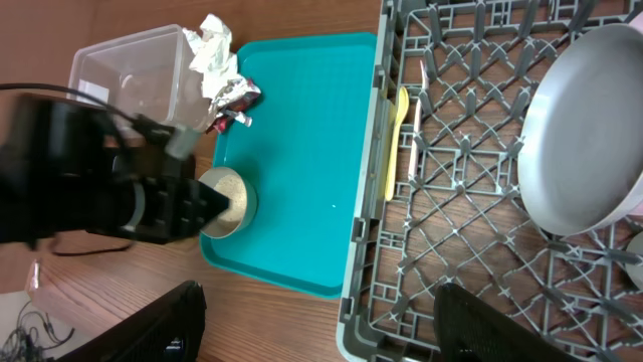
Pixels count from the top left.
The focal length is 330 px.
If you want to line up with the grey plate at column 581, row 154, is it a left or a right move?
=> Right.
Give the along-axis distance from the fingertip plane to the grey plate at column 581, row 154. No need to be exact.
=> 218 millimeters.
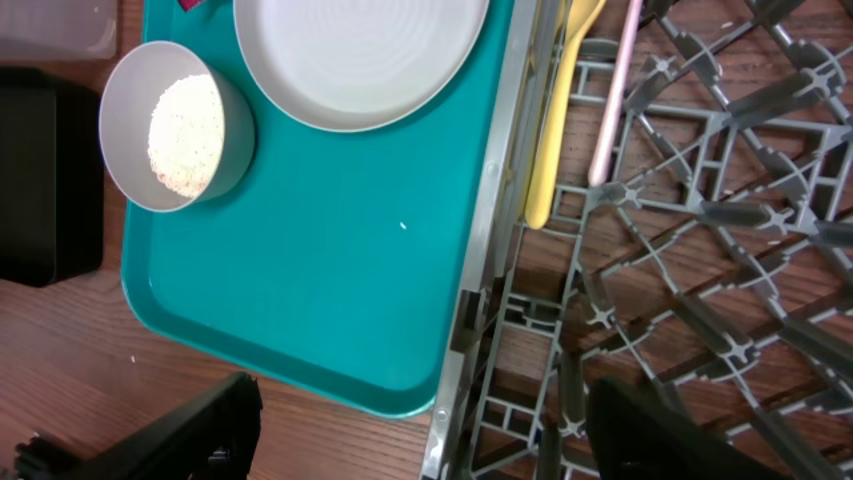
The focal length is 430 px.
If you want to line up with the white plate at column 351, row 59, is it a left or a right move?
=> Left.
Give the along-axis distance from the fingertip plane to the white plate. No need to be exact.
=> 256 millimeters.
